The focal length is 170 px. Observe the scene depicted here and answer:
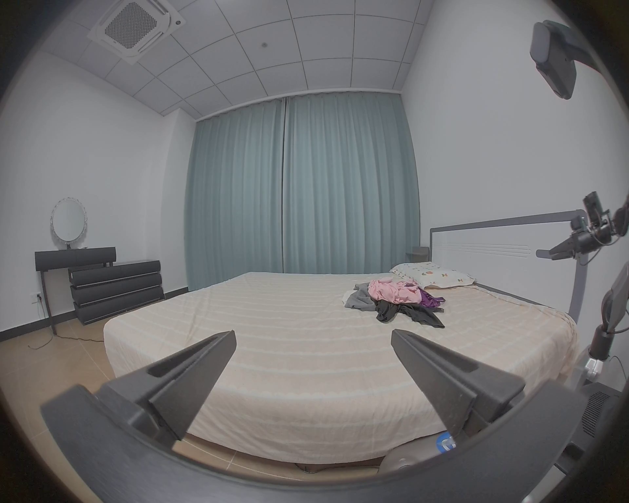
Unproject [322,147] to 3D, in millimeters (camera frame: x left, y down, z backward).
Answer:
(-106, -1303, -1939)

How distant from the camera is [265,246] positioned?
2.089m

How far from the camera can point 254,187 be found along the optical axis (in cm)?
207.1

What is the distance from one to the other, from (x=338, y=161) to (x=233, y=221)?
61.80 inches

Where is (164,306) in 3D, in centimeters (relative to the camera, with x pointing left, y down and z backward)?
(77.8, 29.0, -68.0)

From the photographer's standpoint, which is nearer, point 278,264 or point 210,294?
point 210,294

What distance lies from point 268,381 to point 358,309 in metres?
0.537

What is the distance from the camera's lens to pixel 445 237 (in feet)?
4.274

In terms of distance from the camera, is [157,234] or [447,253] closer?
[447,253]

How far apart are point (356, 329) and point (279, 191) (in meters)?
1.877

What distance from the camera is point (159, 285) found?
1.774 m

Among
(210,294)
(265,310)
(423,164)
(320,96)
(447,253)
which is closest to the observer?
(265,310)

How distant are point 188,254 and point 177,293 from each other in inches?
24.51

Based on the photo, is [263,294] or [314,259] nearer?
[263,294]

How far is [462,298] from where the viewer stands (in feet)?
2.433

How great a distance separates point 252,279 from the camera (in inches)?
56.21

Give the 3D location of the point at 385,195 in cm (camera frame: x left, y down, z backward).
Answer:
(-85.3, -67.2, -189.5)

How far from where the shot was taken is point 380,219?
1919 mm

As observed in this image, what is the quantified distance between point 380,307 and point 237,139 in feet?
8.961

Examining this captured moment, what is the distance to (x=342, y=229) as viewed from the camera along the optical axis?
1.969 metres

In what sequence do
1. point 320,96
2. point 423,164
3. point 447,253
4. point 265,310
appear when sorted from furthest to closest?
1. point 320,96
2. point 423,164
3. point 447,253
4. point 265,310

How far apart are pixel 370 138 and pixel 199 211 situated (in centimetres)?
259.2

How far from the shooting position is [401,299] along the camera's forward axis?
71.3cm
